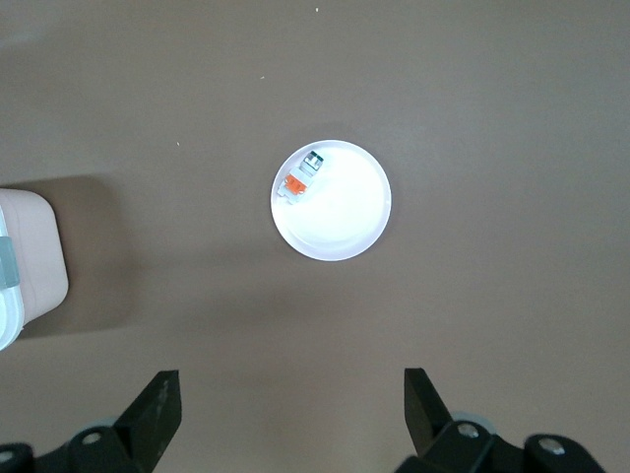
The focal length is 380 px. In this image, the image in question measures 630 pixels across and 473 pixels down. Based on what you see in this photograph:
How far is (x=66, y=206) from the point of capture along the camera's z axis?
0.62m

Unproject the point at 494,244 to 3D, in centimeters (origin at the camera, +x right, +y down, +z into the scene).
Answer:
(28.1, 1.1, 60.0)

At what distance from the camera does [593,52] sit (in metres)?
0.56

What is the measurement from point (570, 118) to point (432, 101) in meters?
0.21

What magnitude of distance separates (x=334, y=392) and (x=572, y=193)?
496 mm

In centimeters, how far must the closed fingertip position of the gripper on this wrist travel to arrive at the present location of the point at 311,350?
48.4

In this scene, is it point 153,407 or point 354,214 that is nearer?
point 153,407

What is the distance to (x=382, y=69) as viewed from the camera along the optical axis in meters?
0.57

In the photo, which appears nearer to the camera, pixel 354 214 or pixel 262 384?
pixel 354 214

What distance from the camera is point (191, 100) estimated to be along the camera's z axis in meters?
0.59

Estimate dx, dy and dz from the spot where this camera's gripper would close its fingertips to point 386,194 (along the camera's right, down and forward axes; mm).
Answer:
(117, -127, 423)

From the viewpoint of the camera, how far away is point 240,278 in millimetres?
621

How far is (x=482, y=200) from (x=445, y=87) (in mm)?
183

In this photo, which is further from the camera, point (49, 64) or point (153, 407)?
point (49, 64)

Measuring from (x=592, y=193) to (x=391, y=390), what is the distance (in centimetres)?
44.6

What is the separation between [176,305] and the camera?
0.63 meters

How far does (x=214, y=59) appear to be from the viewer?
1.909 feet

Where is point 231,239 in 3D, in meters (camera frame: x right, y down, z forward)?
(-0.138, 0.003, 0.614)

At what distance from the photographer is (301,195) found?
0.60 m

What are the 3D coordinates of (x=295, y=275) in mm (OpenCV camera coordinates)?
(-35, 60, 617)

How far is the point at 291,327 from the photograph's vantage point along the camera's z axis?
2.060 ft

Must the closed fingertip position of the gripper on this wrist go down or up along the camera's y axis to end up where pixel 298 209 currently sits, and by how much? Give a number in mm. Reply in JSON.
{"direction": "up", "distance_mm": 105}

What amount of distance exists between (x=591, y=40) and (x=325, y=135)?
1.367ft

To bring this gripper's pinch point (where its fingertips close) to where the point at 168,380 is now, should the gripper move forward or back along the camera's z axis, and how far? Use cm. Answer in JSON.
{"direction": "back", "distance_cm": 2.3}

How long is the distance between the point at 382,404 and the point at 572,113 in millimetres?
549
